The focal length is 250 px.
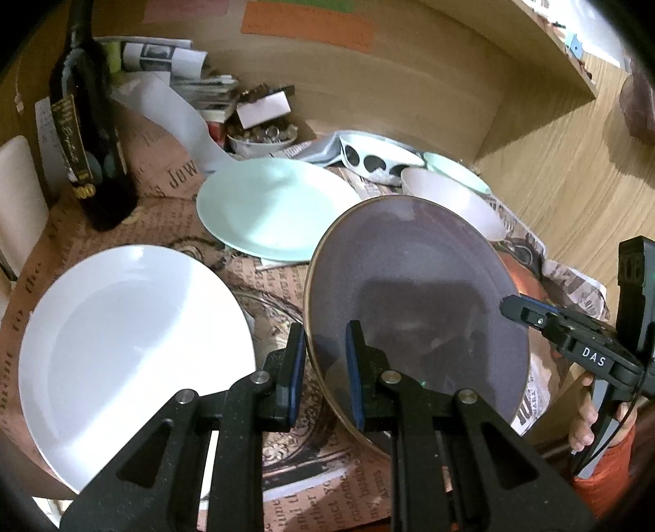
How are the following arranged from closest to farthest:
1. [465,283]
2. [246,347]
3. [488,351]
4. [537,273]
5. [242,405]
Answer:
1. [242,405]
2. [246,347]
3. [488,351]
4. [465,283]
5. [537,273]

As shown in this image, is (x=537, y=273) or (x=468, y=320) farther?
(x=537, y=273)

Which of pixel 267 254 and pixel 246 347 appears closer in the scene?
pixel 246 347

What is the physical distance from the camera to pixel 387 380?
7.5cm

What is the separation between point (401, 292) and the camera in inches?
6.84

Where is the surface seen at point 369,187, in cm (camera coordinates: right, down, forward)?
(6.2, -11.4, 35.8)

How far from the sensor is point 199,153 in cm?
25.8

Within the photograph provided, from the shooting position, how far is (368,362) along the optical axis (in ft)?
0.289

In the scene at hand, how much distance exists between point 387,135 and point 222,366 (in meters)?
0.461

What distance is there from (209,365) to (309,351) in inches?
3.03

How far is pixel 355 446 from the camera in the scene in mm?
125

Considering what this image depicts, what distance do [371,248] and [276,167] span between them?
0.692 feet

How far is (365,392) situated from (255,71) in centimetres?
43.2

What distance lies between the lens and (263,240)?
9.11 inches

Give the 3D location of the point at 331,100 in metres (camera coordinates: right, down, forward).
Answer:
(0.007, -0.278, 0.363)

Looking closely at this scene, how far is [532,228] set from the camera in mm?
344

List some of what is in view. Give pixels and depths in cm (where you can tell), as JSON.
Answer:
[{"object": "white bowl", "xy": [380, 155]}, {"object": "grey bowl", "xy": [446, 196], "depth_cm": 34.1}, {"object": "dark bottle", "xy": [90, 135]}, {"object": "white plate", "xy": [131, 351], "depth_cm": 12.6}, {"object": "purple plate", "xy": [414, 303], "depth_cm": 17.4}, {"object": "mint bowl", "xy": [455, 167], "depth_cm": 44.2}]

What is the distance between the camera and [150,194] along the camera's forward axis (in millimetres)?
231
